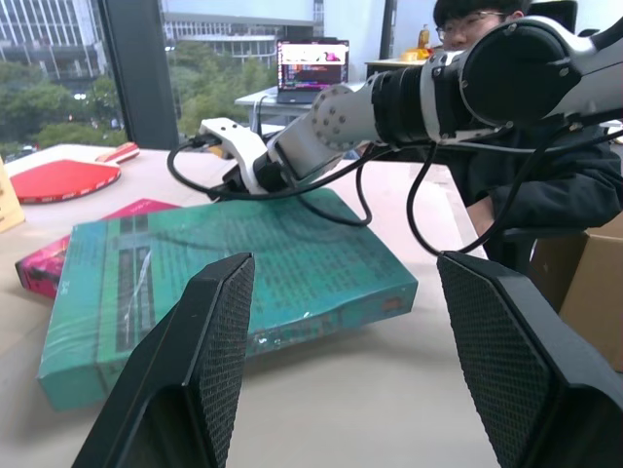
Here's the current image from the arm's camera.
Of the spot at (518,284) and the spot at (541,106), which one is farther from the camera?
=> spot at (541,106)
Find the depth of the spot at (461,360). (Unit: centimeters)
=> 8.9
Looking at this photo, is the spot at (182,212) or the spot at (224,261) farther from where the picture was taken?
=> spot at (182,212)
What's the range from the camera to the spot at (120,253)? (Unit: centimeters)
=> 30.0
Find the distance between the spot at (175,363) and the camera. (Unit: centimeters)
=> 6.1
